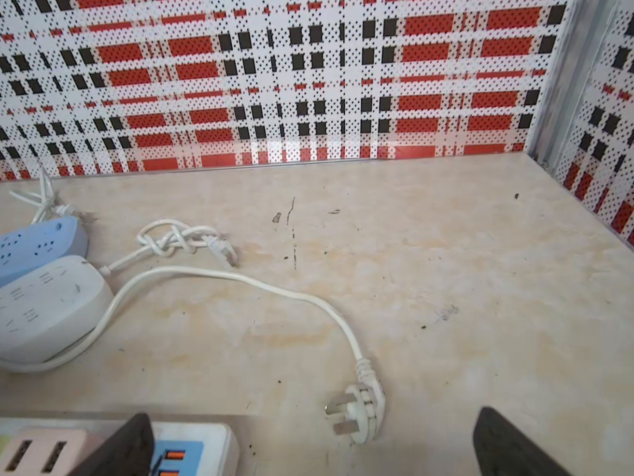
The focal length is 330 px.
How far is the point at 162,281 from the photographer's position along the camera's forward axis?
1.132ft

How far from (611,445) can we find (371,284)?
192mm

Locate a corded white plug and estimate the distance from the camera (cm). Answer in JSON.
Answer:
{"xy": [362, 405], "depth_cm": 20.3}

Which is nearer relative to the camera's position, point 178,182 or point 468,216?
point 468,216

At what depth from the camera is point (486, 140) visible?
560 mm

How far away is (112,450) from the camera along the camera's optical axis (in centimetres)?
7.5

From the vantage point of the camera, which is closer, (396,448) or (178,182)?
(396,448)

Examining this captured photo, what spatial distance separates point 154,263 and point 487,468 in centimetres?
36.8

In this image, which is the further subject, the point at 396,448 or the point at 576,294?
the point at 576,294

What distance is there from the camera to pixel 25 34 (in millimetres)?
496

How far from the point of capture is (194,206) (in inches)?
18.29

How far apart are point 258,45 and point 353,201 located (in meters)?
0.280

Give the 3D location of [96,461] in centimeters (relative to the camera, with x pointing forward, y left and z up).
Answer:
(7.1, 5.0, -4.7)

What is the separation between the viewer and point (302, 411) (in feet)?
0.753

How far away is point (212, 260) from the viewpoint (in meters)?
0.366

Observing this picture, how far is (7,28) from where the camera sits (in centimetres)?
49.1

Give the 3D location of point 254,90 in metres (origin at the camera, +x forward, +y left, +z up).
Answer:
(0.548, 0.105, 0.231)

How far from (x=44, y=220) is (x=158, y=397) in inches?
12.70
